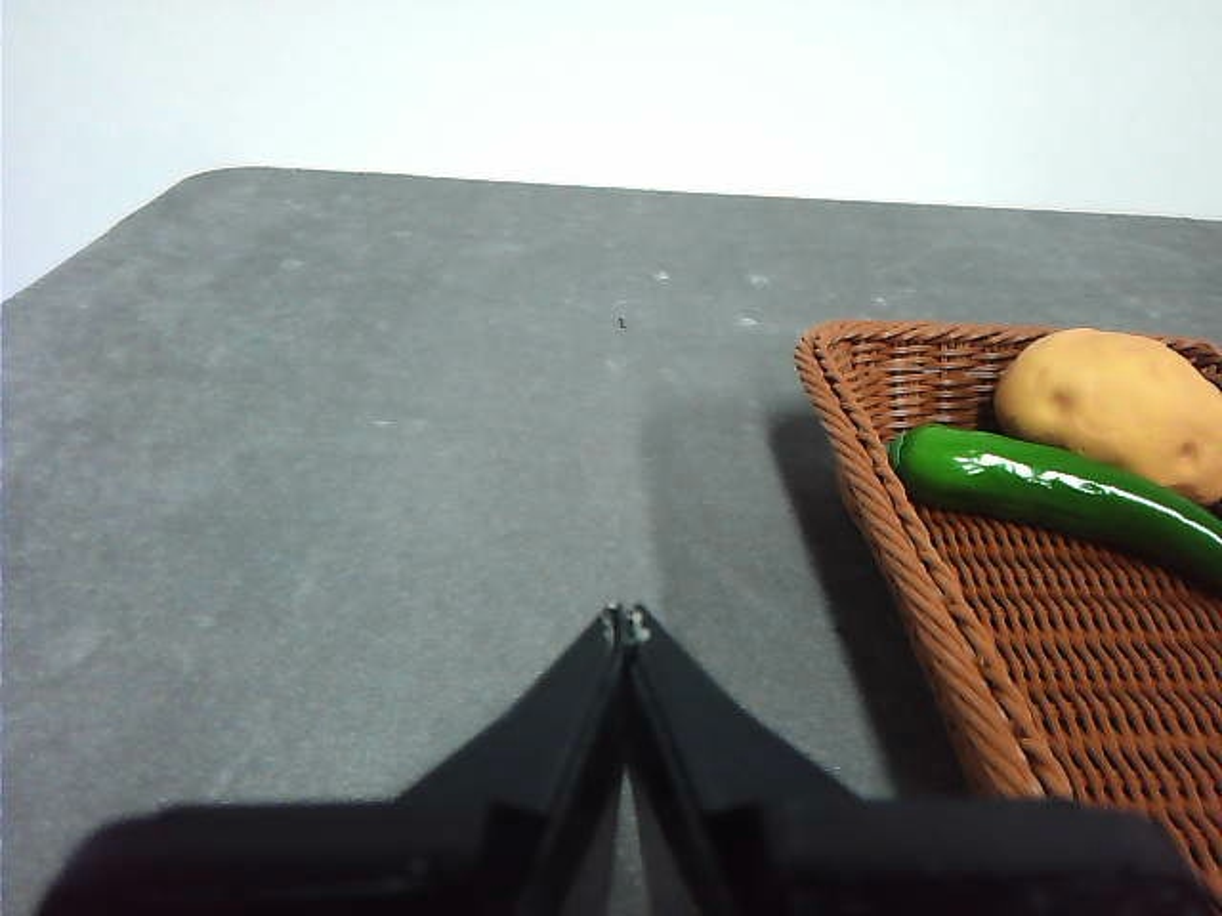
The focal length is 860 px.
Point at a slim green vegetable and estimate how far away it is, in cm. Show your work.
Location: (951, 468)
Opposite edges: (1051, 528), (1073, 453)
Apparent size = √((1073 - 1051)² + (528 - 453)²) = 78 px
Physical size ≈ 2.9 cm
Distance from the camera = focal length · physical size / apparent size = 860 · 2.9 / 78 = 32.0 cm
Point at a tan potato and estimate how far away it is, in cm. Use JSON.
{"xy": [1117, 399], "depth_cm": 32.3}
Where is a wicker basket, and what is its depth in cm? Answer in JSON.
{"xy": [1072, 657], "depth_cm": 28.2}
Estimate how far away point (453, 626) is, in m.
0.292
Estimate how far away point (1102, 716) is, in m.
0.261
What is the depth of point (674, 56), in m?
0.681
